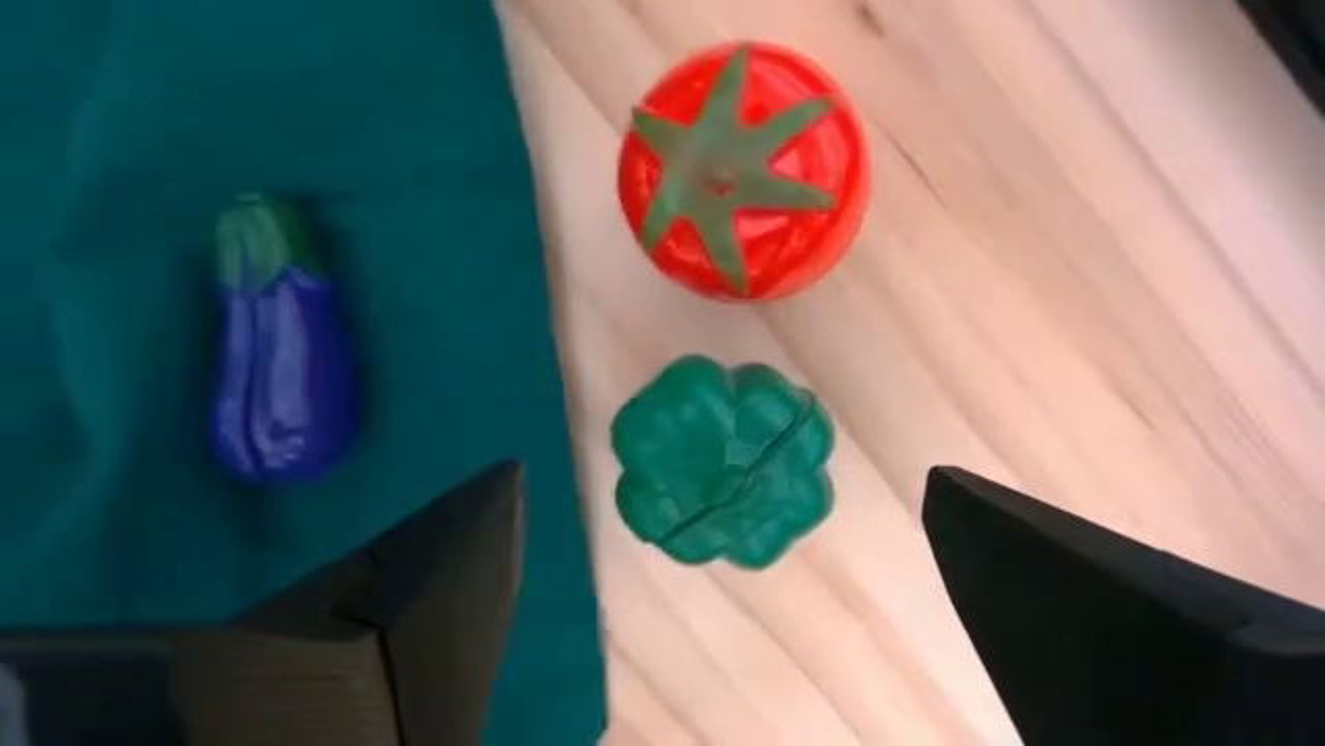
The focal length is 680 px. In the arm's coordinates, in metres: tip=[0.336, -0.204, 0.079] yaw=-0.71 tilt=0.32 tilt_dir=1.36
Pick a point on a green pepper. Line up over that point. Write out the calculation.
Green pepper: at (723, 461)
Going straight down, the gripper lands at: (731, 460)
Error right in the picture ≈ -0.001 m
Error up in the picture ≈ 0.000 m
Picture right, in the arm's axes = (cos(yaw), sin(yaw)) = (cos(-0.71), sin(-0.71)) = (0.758, -0.652)
Picture up, in the arm's axes = (-sin(yaw), cos(yaw)) = (0.652, 0.758)
Move = error right × picture right + error up × picture up = -0.001 × (0.758, -0.652) + 0.000 × (0.652, 0.758) = (-0.001, 0.001) m
New position = tip + move = (0.336, -0.204) + (-0.001, 0.001) = (0.335, -0.203) m
Distance to move = √((-0.001)² + 0.001²) = 0.001 m
Lined up before moving (within 0.02 m)? 0.001 < 0.02, so yes
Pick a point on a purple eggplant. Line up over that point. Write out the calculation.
Purple eggplant: at (280, 388)
Going straight down, the gripper lands at: (731, 460)
Error right in the picture ≈ -0.115 m
Error up in the picture ≈ 0.012 m
Picture right, in the arm's axes = (cos(yaw), sin(yaw)) = (cos(-0.71), sin(-0.71)) = (0.758, -0.652)
Picture up, in the arm's axes = (-sin(yaw), cos(yaw)) = (0.652, 0.758)
Move = error right × picture right + error up × picture up = -0.115 × (0.758, -0.652) + 0.012 × (0.652, 0.758) = (-0.079, 0.084) m
New position = tip + move = (0.336, -0.204) + (-0.079, 0.084) = (0.257, -0.120) m
Distance to move = √((-0.079)² + 0.084²) = 0.115 m
Lined up before moving (within 0.02 m)? 0.115 ≥ 0.02, so no
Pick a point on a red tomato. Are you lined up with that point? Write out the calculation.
Red tomato: at (740, 170)
Going straight down, the gripper lands at: (731, 460)
Error right in the picture ≈ 0.001 m
Error up in the picture ≈ 0.059 m
Picture right, in the arm's axes = (cos(yaw), sin(yaw)) = (cos(-0.71), sin(-0.71)) = (0.758, -0.652)
Picture up, in the arm's axes = (-sin(yaw), cos(yaw)) = (0.652, 0.758)
Move = error right × picture right + error up × picture up = 0.001 × (0.758, -0.652) + 0.059 × (0.652, 0.758) = (0.039, 0.044) m
New position = tip + move = (0.336, -0.204) + (0.039, 0.044) = (0.375, -0.160) m
Distance to move = √(0.039² + 0.044²) = 0.059 m
Lined up (within 0.02 m)? 0.059 ≥ 0.02, so no
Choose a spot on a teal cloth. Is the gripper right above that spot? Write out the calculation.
Teal cloth: at (125, 247)
Going straight down, the gripper lands at: (731, 460)
Error right in the picture ≈ -0.161 m
Error up in the picture ≈ 0.048 m
Picture right, in the arm's axes = (cos(yaw), sin(yaw)) = (cos(-0.71), sin(-0.71)) = (0.758, -0.652)
Picture up, in the arm's axes = (-sin(yaw), cos(yaw)) = (0.652, 0.758)
Move = error right × picture right + error up × picture up = -0.161 × (0.758, -0.652) + 0.048 × (0.652, 0.758) = (-0.091, 0.141) m
New position = tip + move = (0.336, -0.204) + (-0.091, 0.141) = (0.245, -0.063) m
Distance to move = √((-0.091)² + 0.141²) = 0.168 m
Lined up (within 0.02 m)? 0.168 ≥ 0.02, so no
